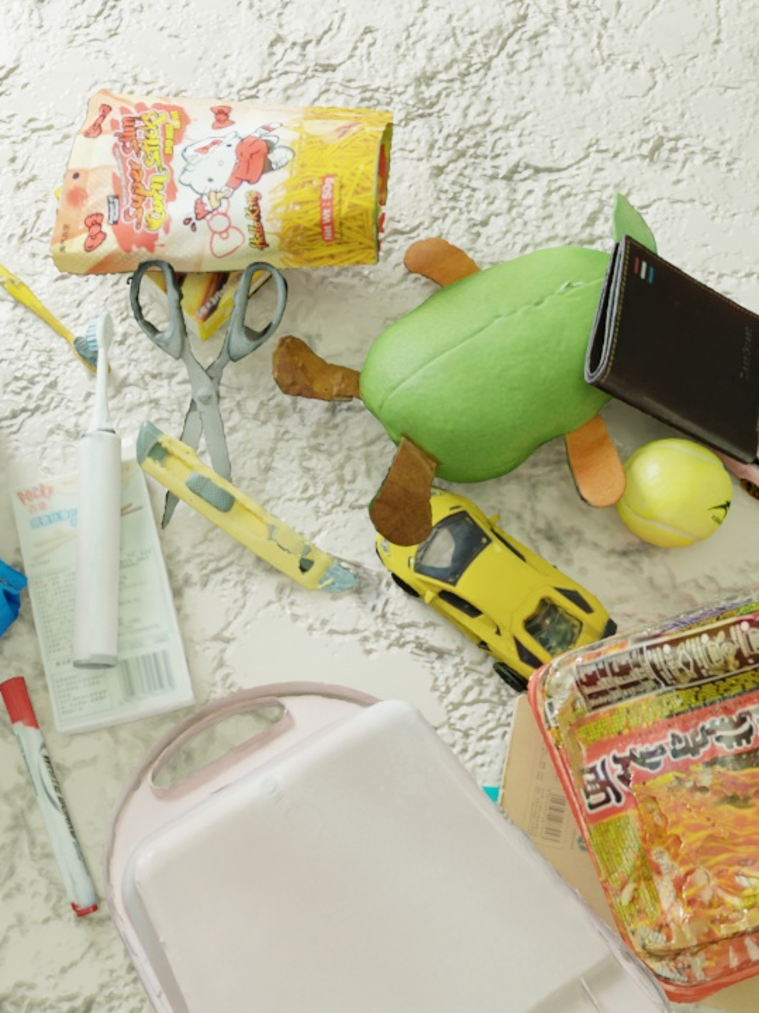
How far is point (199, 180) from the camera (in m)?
0.771
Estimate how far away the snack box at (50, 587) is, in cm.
78.9
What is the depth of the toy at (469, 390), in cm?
77.9
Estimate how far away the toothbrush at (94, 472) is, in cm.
77.7
